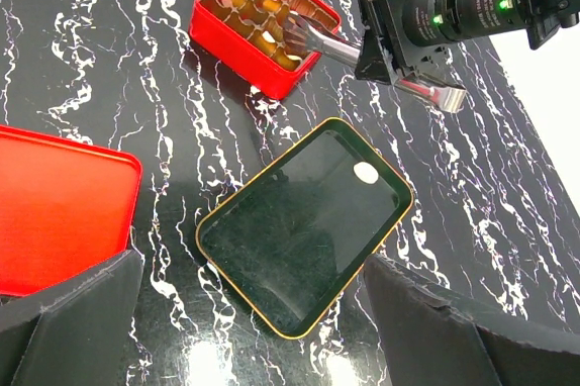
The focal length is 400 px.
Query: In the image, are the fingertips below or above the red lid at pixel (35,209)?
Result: Below
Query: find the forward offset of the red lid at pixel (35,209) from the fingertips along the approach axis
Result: 19.9 centimeters
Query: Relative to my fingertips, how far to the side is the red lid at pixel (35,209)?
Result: Left 24.5 centimeters
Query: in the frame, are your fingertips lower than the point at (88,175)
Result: Yes
